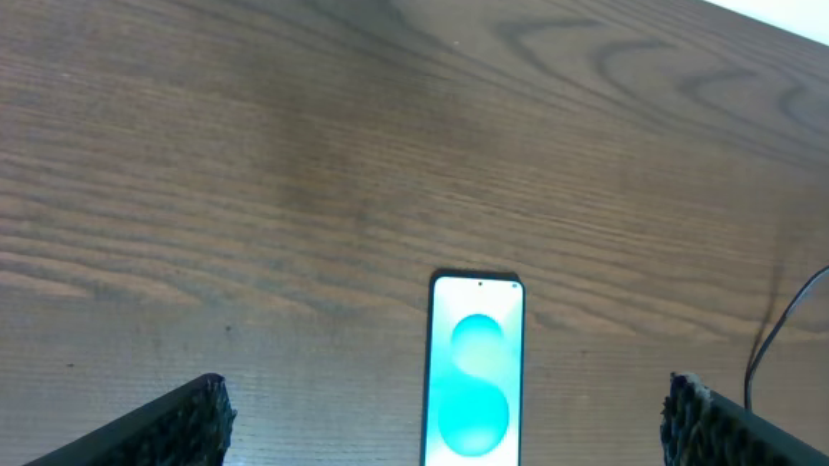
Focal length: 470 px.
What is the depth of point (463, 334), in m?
0.34
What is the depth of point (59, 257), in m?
0.27
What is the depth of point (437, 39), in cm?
37.5
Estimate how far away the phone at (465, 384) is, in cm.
36.2
